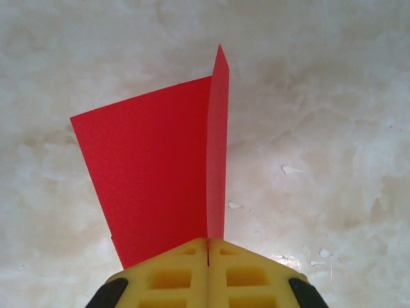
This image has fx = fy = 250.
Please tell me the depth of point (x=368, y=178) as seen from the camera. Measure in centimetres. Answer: 20.0
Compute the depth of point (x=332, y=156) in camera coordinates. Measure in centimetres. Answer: 20.0
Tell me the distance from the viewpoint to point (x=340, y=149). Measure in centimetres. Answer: 20.0
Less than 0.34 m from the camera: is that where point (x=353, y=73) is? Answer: Yes
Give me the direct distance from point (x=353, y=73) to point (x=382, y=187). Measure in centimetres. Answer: 9.3
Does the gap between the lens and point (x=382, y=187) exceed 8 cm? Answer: Yes
